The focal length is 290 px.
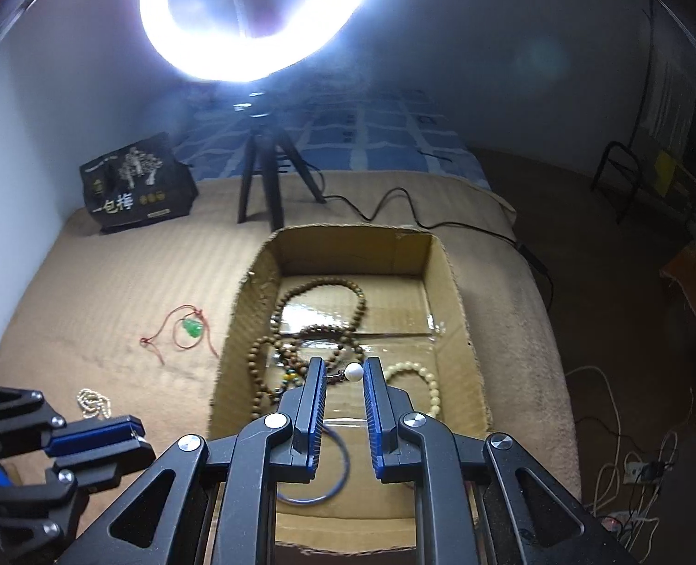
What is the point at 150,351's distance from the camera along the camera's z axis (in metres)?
0.26

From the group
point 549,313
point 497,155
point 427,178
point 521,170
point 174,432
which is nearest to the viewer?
point 174,432

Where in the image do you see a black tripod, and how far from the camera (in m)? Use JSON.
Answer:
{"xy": [270, 180], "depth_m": 0.303}

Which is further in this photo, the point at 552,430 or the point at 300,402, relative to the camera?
the point at 552,430

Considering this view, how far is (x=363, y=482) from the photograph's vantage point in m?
0.17

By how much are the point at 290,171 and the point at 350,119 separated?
370 millimetres

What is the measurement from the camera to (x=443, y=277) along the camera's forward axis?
0.810 ft

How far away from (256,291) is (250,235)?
0.513 feet

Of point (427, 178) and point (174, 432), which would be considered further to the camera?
point (427, 178)

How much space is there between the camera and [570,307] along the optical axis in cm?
66.3

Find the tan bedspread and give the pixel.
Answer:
(96,290)

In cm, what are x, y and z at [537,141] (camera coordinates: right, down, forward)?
(113.2, -85.4, 127.1)

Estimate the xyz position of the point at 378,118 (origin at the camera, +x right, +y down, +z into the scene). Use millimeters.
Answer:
(92, -497, 757)

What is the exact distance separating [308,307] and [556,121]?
180.6cm

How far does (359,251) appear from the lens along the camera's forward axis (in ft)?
0.96

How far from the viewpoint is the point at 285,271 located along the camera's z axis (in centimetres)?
30.7

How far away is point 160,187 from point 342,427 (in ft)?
1.46

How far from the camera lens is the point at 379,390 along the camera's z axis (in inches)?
3.70

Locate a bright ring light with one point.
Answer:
[253, 32]

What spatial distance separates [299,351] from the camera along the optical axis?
251mm

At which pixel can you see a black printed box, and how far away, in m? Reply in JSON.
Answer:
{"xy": [134, 188], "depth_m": 0.374}
